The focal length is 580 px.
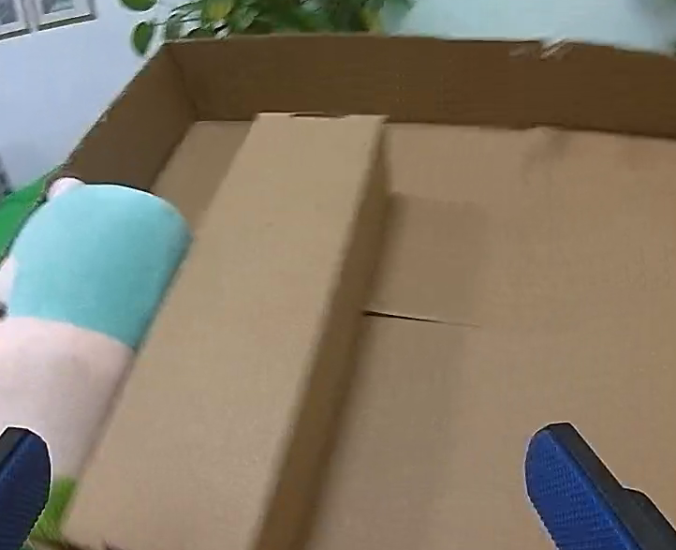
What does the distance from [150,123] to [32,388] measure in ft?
0.794

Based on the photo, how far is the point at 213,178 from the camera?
0.418 m

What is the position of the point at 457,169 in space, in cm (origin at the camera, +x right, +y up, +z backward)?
(8.2, 7.2, -38.4)

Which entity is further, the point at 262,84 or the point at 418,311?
the point at 262,84

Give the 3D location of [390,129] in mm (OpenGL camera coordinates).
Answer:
(40, 107, -418)

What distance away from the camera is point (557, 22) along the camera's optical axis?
3.524 feet

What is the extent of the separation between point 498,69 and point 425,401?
229 mm

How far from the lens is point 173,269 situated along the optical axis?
27.8 centimetres

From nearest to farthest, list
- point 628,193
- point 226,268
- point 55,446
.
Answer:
point 55,446 < point 226,268 < point 628,193

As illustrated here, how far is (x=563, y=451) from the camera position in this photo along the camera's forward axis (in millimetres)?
99

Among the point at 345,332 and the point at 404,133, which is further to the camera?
the point at 404,133

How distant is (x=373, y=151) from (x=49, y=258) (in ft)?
0.598

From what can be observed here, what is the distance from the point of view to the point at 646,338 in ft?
0.932

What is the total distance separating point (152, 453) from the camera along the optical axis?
0.221m

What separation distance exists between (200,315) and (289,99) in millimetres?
229

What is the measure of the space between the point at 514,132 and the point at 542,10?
865 mm

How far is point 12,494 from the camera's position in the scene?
0.086 m

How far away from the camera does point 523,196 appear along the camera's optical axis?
0.360 meters

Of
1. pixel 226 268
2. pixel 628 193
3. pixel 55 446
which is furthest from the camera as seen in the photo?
pixel 628 193

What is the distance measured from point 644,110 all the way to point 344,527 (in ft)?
1.087

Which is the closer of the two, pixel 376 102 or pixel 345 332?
pixel 345 332

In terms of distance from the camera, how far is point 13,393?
223 mm

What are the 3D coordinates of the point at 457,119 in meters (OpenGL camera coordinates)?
(0.089, 0.113, -0.406)
